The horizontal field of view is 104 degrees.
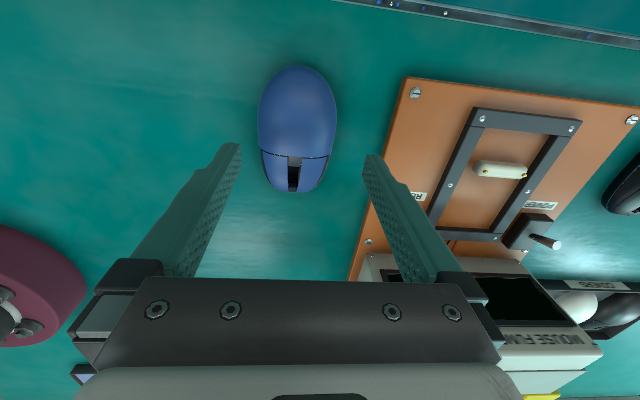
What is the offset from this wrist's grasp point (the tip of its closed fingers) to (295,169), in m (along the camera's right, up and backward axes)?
(-0.013, 0.003, -0.070)

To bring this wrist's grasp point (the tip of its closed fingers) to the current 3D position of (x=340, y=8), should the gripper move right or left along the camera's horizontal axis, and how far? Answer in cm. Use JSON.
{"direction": "right", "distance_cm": 2.5}

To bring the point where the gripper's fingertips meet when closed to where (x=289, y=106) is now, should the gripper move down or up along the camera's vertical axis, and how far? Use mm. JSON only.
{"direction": "up", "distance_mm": 39}

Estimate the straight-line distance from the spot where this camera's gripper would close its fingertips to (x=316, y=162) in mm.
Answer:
38

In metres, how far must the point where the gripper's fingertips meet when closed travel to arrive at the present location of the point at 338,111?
0.070

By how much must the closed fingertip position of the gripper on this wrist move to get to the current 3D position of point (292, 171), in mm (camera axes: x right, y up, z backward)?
(-16, 1, -71)

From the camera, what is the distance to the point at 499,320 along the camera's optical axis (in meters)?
0.234

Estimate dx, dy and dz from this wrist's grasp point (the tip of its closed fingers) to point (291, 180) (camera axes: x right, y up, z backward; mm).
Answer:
(-17, -7, -77)

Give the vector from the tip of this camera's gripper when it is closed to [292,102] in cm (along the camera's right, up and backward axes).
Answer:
(-0.9, 4.1, -0.6)

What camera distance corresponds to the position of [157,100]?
197 mm

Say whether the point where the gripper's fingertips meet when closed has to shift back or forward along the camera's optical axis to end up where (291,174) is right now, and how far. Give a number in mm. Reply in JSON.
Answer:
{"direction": "forward", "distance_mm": 73}

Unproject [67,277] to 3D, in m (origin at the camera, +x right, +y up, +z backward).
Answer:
(-0.286, -0.088, -0.282)

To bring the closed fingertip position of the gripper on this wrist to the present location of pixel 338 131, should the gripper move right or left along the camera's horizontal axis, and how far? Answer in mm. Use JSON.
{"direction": "right", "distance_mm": 27}

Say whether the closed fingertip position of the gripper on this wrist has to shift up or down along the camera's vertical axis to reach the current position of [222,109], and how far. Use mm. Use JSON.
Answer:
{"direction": "up", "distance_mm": 48}

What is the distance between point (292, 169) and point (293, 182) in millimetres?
14

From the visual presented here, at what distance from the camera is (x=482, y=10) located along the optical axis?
17.6 cm

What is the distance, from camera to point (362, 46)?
18.4cm

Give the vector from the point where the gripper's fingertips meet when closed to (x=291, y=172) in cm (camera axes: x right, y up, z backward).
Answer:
(-1.7, 0.0, -7.2)
